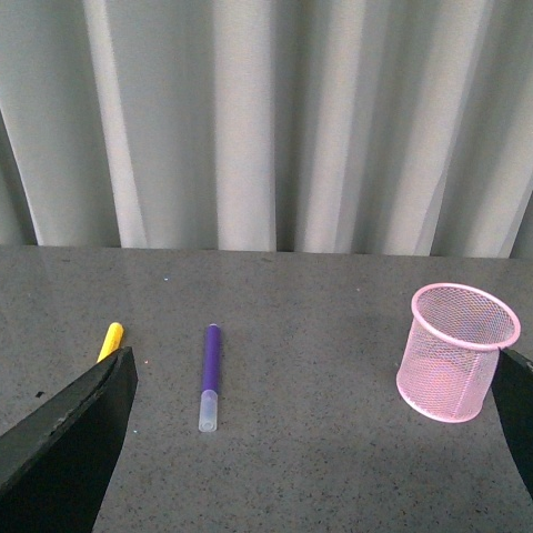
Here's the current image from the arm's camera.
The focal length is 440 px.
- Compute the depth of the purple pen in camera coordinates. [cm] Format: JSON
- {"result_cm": 42.6}
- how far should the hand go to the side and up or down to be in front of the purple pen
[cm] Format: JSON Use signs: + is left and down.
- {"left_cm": 6.4, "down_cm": 23.0}
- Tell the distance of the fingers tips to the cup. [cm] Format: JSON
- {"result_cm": 29.4}
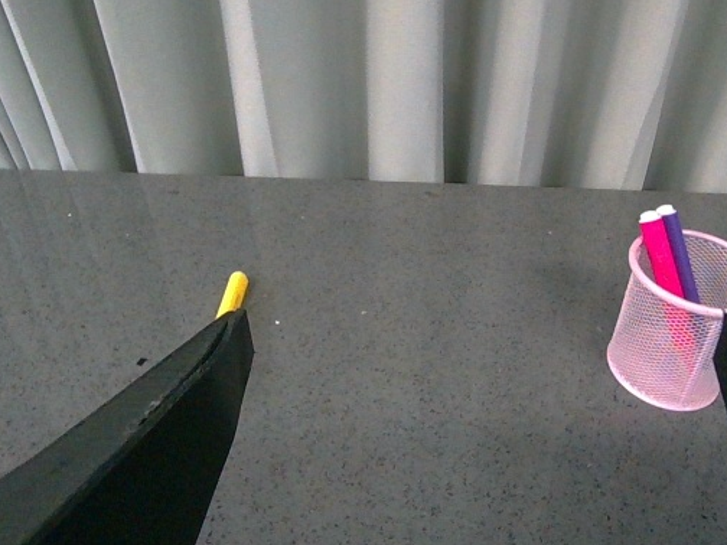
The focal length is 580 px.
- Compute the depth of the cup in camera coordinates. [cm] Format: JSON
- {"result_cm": 37.2}
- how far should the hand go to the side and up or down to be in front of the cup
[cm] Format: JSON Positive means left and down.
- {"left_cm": -15.1, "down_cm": 19.0}
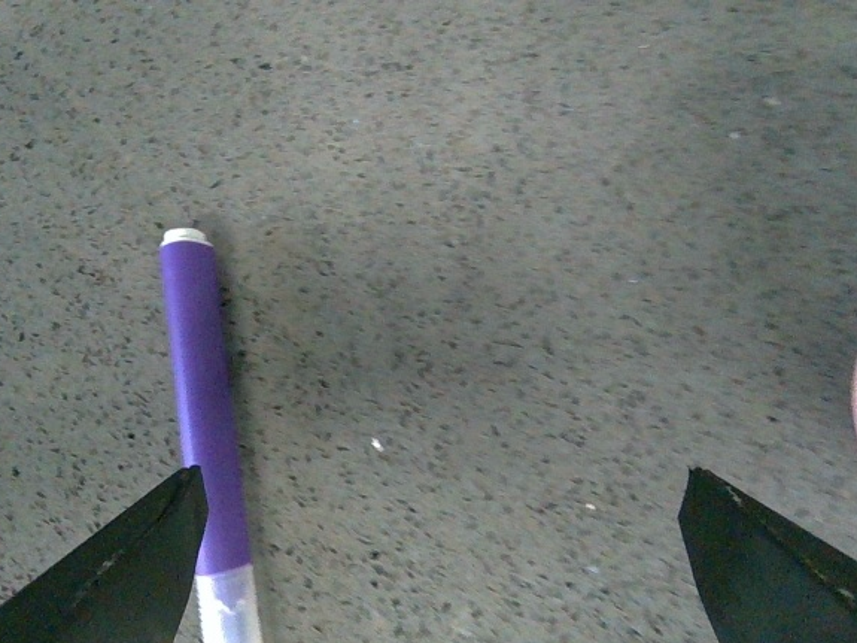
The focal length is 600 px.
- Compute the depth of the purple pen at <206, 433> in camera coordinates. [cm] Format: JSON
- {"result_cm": 16.5}
